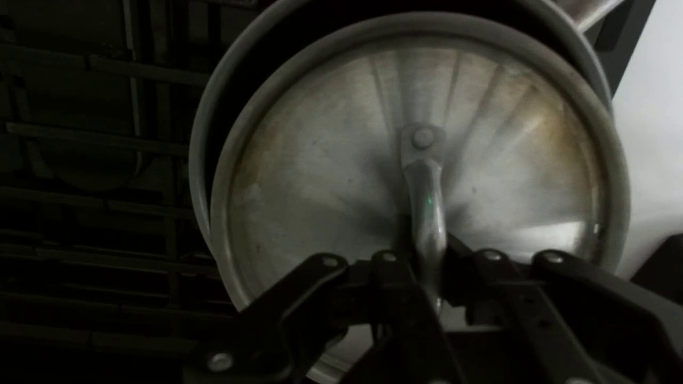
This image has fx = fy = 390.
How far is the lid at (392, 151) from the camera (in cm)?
16.5
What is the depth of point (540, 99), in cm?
16.3
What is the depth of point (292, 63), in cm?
16.0
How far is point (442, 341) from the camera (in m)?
0.081
